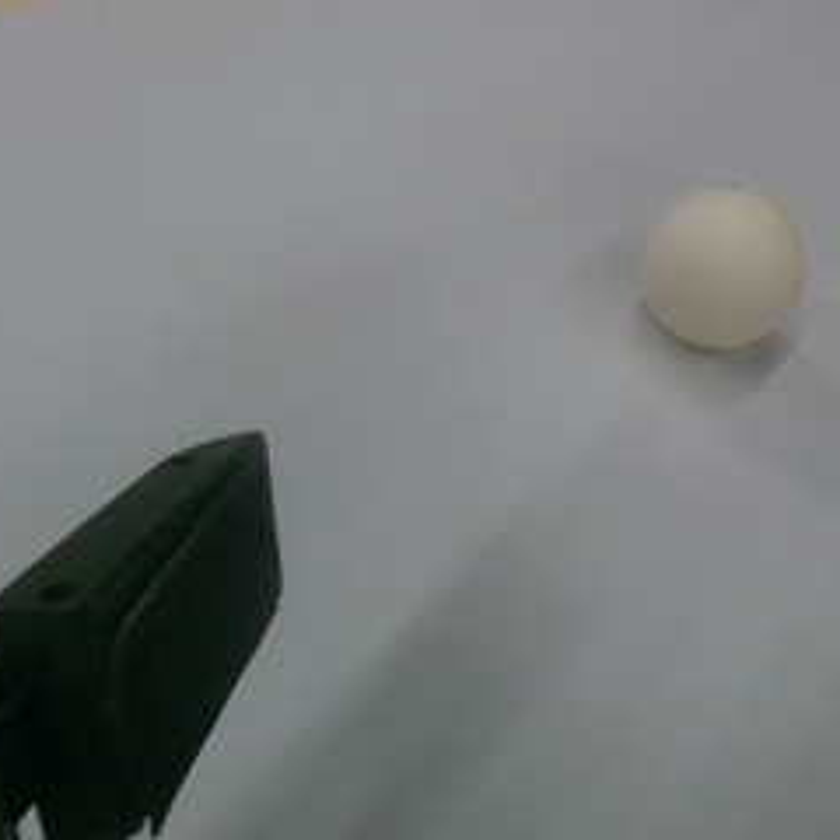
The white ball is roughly 3.7 centimeters across.
